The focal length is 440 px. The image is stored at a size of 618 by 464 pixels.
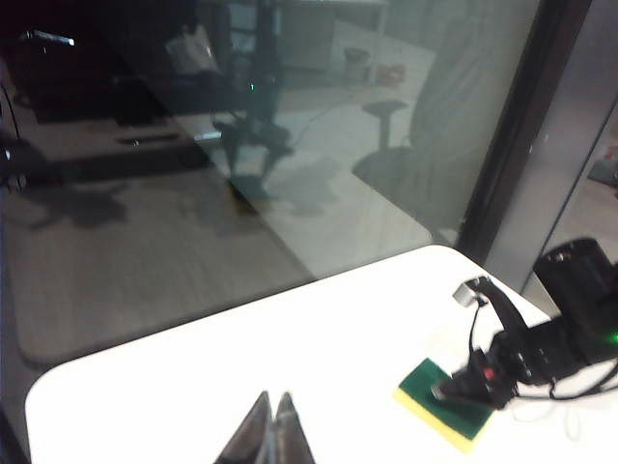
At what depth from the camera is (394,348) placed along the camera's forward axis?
24.77 inches

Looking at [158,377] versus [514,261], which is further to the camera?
[514,261]

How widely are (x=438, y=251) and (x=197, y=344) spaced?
486 millimetres

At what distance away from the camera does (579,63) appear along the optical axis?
74.3 cm

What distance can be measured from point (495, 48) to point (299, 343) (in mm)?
576

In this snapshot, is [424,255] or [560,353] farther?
[424,255]

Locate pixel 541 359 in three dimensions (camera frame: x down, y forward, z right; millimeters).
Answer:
(126, 441, 224)

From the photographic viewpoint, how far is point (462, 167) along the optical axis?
0.849 meters

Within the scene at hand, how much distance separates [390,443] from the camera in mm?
507

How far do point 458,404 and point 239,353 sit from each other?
0.934 ft

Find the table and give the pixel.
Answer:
[241, 348]

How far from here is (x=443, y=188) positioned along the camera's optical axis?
0.846 m

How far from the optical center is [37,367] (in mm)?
551

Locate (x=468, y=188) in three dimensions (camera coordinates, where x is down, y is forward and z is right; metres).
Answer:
(-0.092, 0.896, 0.309)

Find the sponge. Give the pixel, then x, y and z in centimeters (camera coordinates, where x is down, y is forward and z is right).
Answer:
(440,405), at (20.8, 53.2, 14.9)

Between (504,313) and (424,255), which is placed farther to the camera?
(424,255)

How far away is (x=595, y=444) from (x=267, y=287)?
0.487m

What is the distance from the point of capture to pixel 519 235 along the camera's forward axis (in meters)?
0.974

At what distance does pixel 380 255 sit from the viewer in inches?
32.77
